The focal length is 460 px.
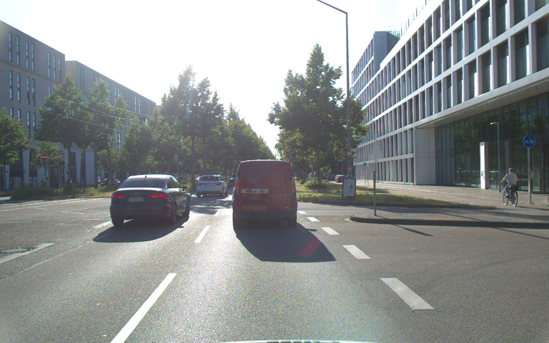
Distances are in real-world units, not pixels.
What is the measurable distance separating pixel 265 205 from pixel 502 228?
610cm

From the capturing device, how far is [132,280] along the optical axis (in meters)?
6.56

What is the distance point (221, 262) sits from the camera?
777 centimetres

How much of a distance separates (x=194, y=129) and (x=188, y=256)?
32039mm

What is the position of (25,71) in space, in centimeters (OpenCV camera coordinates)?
(-4313, -1567, 7837)

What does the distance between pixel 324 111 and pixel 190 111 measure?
12669 mm

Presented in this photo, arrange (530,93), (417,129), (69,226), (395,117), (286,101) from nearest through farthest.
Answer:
(69,226) < (530,93) < (286,101) < (417,129) < (395,117)

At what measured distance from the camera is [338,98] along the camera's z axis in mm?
40639

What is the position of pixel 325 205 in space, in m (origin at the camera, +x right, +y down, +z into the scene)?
(2.16, 1.63, 21.28)

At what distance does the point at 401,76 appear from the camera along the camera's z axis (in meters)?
60.2

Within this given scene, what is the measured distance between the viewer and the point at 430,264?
24.6 feet

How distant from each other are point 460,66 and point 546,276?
36199mm

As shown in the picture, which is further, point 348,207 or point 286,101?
point 286,101

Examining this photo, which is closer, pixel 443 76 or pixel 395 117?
pixel 443 76

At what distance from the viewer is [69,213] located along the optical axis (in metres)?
17.8

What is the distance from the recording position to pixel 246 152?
7231 cm

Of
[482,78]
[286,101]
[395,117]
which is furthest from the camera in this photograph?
[395,117]

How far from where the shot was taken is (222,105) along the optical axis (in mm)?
40631

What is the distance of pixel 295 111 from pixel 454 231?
27.6m

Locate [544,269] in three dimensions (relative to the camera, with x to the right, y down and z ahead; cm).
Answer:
(410, 148, 713)

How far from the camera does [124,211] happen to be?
11839 mm

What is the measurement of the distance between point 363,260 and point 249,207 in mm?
4357

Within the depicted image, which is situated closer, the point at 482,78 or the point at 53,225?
the point at 53,225
